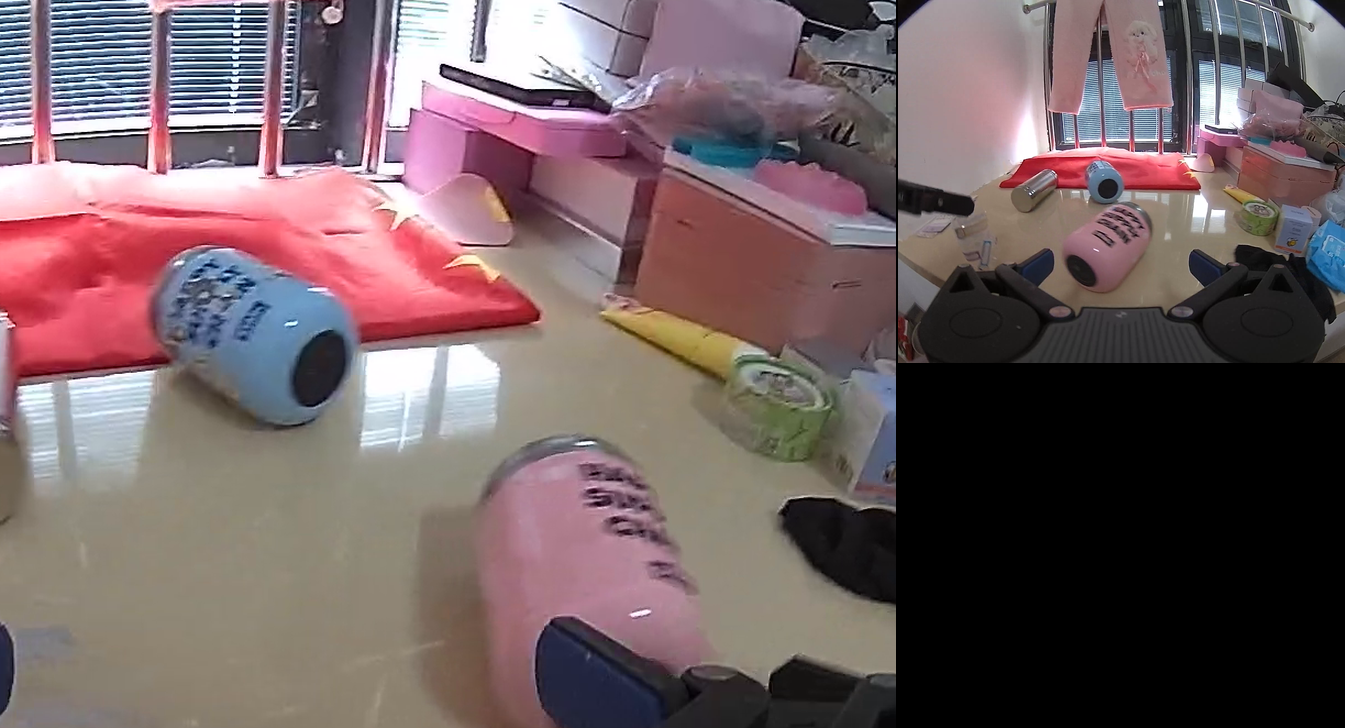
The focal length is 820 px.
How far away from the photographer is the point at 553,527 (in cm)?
30.4

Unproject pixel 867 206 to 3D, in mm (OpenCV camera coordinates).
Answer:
(390, -146, 674)

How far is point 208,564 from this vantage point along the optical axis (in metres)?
0.362

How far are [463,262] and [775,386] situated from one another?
0.289 metres

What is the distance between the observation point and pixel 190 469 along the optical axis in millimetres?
424

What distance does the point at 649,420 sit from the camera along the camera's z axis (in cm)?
55.6

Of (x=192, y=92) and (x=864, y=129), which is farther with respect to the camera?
(x=192, y=92)

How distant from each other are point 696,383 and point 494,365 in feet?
0.541

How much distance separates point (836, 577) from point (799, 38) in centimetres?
71.6

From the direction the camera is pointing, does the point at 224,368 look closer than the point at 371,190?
Yes

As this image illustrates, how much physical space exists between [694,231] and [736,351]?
120mm

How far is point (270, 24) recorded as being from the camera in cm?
86.4

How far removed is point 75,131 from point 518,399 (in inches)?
24.10

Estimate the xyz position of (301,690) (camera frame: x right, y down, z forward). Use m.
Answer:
(-0.055, 0.129, 0.305)

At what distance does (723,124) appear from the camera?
68.0cm

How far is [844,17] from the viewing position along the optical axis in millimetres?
877

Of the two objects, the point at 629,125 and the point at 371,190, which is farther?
the point at 371,190

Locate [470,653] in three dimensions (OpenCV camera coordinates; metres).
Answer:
(0.012, 0.123, 0.339)

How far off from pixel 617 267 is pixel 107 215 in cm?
47.6

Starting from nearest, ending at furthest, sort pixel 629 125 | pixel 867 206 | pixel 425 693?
pixel 425 693 < pixel 867 206 < pixel 629 125

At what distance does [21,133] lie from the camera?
2.632 ft

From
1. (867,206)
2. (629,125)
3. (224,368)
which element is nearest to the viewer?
(224,368)

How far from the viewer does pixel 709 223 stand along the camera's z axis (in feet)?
2.168
